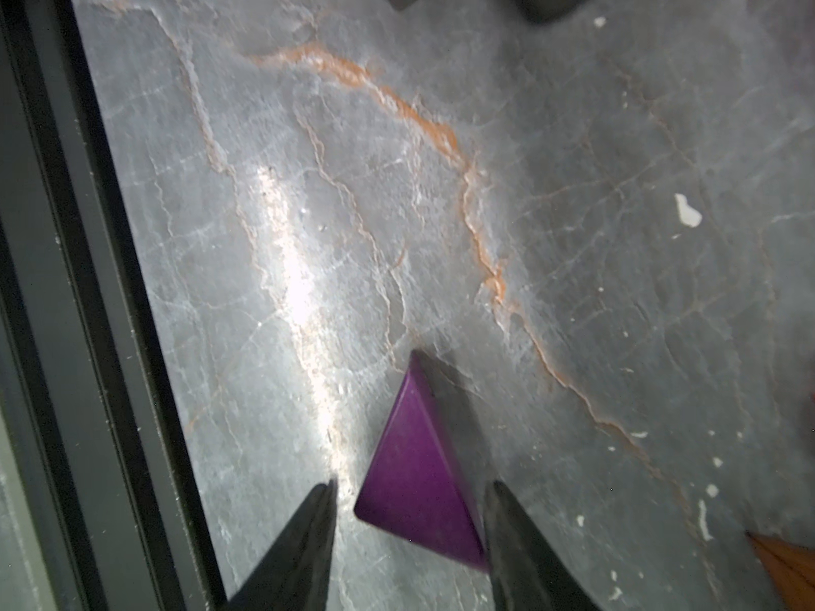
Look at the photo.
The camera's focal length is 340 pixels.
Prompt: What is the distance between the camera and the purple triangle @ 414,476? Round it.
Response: Around 10 cm.

